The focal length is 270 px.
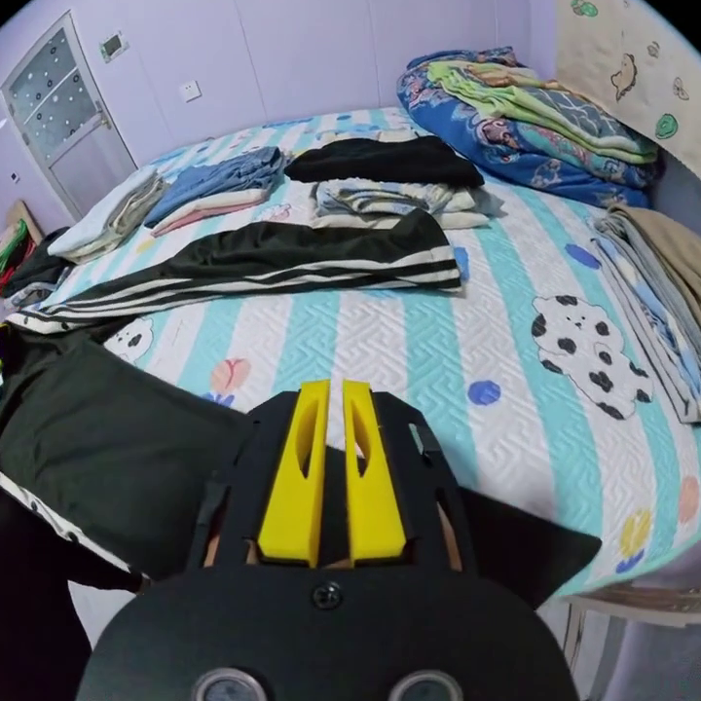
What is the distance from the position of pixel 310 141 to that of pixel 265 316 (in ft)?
2.882

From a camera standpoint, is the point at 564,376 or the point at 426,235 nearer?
the point at 564,376

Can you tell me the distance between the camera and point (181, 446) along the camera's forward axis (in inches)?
9.93

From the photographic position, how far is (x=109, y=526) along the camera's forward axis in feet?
0.688

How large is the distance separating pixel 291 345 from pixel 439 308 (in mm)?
194

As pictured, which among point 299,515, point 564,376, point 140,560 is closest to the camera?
point 299,515

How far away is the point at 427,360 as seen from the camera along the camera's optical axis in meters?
0.302

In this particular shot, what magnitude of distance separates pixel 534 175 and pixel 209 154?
1.286 meters

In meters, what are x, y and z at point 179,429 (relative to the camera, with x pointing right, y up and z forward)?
(-0.192, -0.084, 0.263)

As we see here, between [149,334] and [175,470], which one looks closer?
[175,470]

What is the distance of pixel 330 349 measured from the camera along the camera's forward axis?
31.9 cm

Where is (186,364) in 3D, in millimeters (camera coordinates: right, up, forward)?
(-225, -14, 337)

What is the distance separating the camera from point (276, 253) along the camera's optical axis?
1.233 feet

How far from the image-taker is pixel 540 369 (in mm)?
288

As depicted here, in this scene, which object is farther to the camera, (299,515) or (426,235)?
(426,235)

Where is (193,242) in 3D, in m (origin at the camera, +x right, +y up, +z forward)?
(-0.290, 0.211, 0.451)

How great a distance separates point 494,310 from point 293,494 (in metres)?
0.361

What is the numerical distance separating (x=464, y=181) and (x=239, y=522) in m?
0.548

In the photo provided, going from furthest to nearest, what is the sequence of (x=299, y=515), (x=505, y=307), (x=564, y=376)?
1. (x=505, y=307)
2. (x=564, y=376)
3. (x=299, y=515)

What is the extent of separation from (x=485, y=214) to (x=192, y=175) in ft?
2.596

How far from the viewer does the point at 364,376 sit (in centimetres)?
29.3

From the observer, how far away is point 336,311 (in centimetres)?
35.4

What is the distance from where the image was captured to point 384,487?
70 mm
